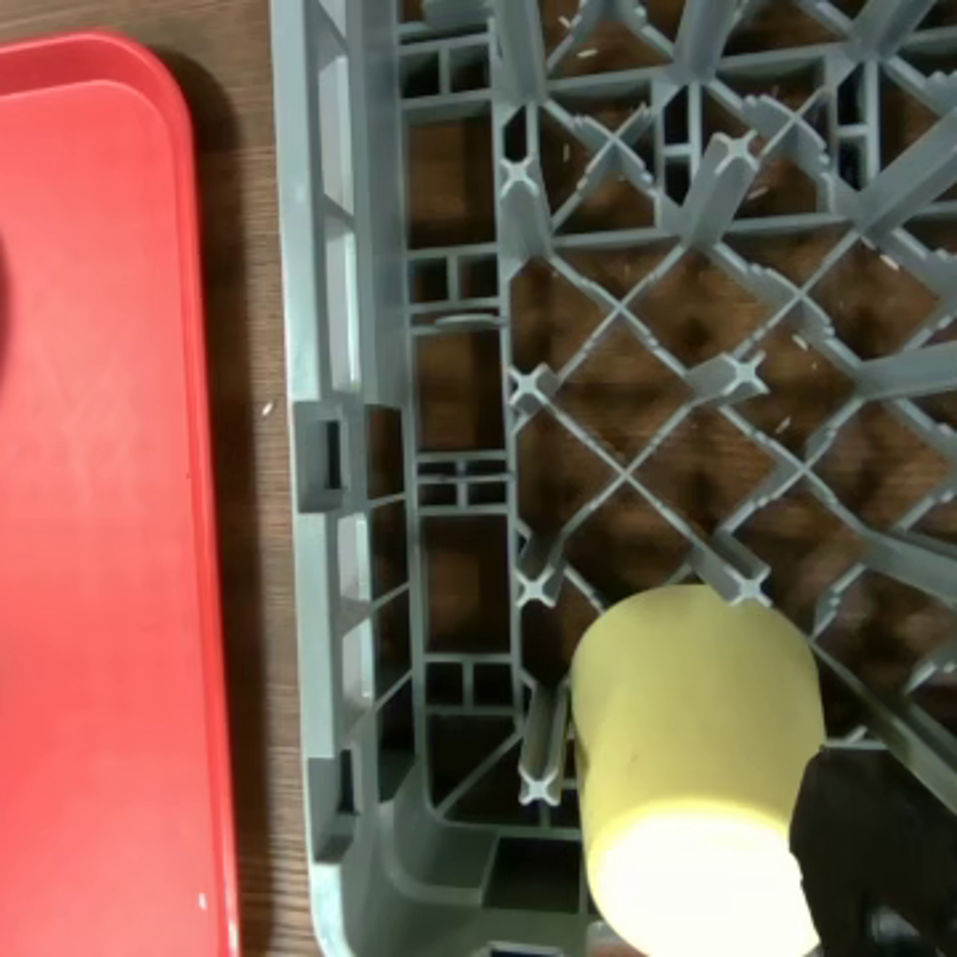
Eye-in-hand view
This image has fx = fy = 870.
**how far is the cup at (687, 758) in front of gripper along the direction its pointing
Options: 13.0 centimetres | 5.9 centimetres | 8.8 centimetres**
8.8 centimetres

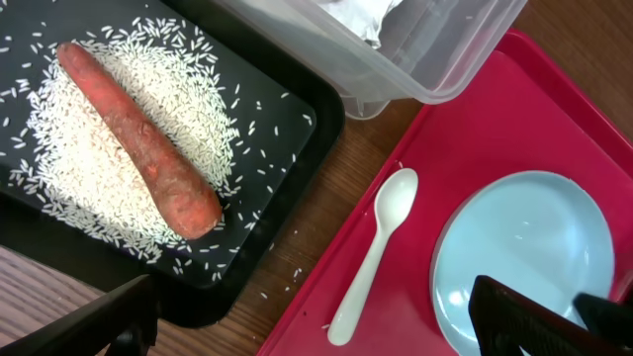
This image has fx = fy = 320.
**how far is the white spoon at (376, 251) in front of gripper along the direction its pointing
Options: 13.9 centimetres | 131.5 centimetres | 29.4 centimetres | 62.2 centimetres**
13.9 centimetres

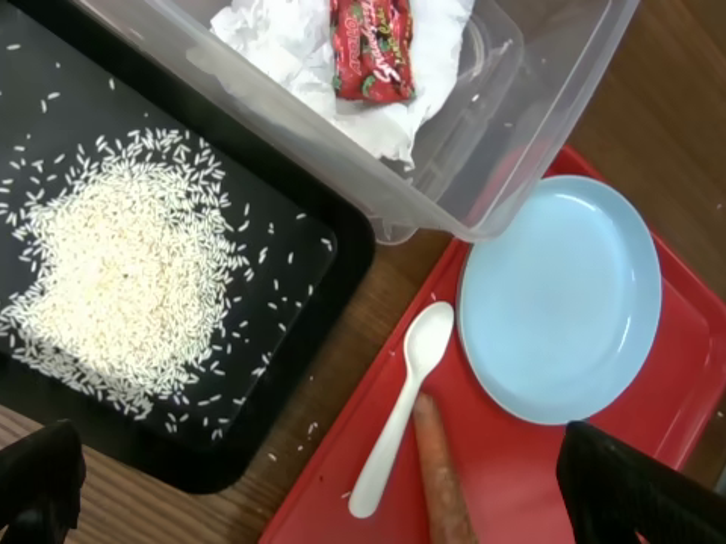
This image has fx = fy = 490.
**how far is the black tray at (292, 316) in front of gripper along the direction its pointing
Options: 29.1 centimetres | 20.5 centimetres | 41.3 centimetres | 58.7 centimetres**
20.5 centimetres

